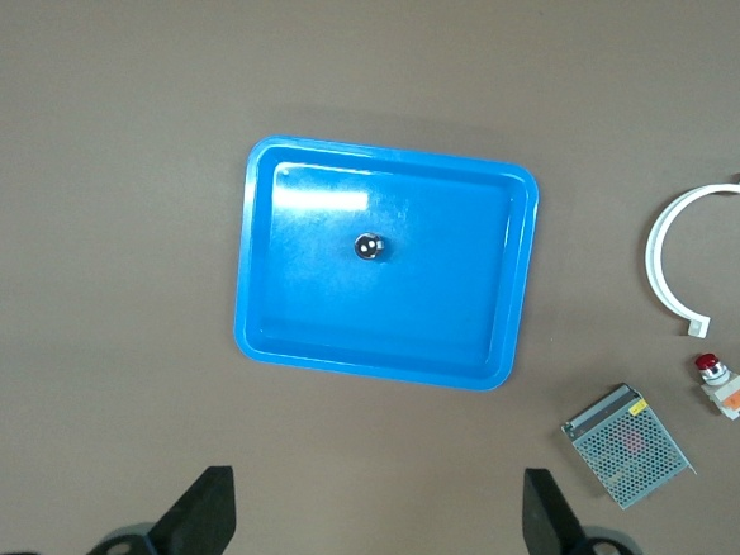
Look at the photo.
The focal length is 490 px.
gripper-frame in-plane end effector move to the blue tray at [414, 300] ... 1.6 cm right and 3.4 cm up
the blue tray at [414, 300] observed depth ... 60.2 cm
